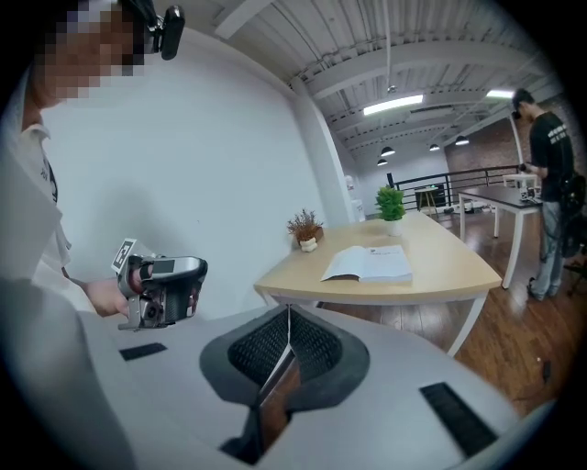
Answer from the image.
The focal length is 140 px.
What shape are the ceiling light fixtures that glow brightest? They are long, narrow rectangles.
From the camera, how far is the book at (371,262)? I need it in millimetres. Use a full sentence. The z-distance from the camera to the book at (371,262) is 515 millimeters.
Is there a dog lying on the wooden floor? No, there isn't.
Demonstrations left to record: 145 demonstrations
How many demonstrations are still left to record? 145 demonstrations
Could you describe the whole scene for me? This is a wide fisheye view of a bright indoor space with white walls, a white beamed ceiling and a wooden floor. A light wood table holds an open book, a green potted plant and a small reddish-brown plant, with a gripper in the foreground. A person on the left holds a handheld device, and another person in a dark shirt stands by a table on the right.
